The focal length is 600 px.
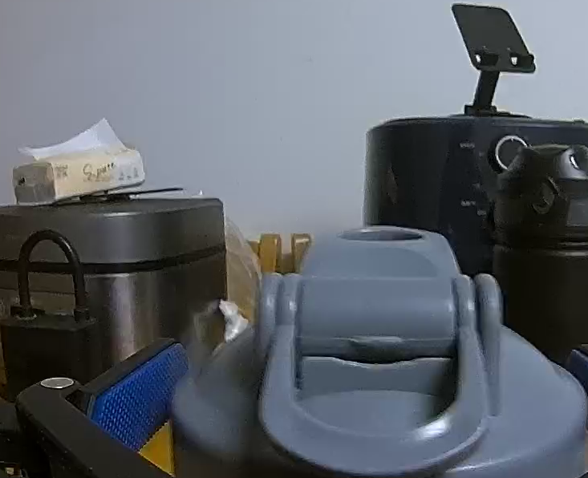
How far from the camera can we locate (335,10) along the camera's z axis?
976 mm

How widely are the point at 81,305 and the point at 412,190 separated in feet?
1.055

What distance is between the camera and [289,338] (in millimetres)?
99

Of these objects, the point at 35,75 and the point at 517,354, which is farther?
the point at 35,75

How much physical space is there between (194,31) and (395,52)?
0.354 metres

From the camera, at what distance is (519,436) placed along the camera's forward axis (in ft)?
0.277

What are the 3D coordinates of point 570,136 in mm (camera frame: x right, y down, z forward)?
(271, -100, 539)

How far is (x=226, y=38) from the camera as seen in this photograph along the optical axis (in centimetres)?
99.9

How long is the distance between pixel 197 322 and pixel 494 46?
41.5 centimetres

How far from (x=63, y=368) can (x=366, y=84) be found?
29.17 inches

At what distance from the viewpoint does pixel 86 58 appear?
3.369 ft

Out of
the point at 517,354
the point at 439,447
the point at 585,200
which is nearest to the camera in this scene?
the point at 439,447

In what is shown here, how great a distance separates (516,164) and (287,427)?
0.272m

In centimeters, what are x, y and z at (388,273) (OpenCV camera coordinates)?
(1.7, 0.6, 10.9)

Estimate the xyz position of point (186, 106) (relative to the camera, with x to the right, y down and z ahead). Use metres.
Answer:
(-0.190, -0.228, 1.015)

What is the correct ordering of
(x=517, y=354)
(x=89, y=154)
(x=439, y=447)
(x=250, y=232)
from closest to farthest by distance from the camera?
(x=439, y=447) → (x=517, y=354) → (x=89, y=154) → (x=250, y=232)

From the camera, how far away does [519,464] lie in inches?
3.29

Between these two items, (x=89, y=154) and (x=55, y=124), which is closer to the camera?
(x=89, y=154)

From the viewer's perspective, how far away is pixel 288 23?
0.986m

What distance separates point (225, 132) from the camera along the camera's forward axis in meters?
1.012

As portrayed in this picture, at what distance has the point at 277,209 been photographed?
101.3 cm

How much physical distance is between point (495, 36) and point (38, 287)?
509 mm

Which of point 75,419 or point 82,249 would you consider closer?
point 75,419
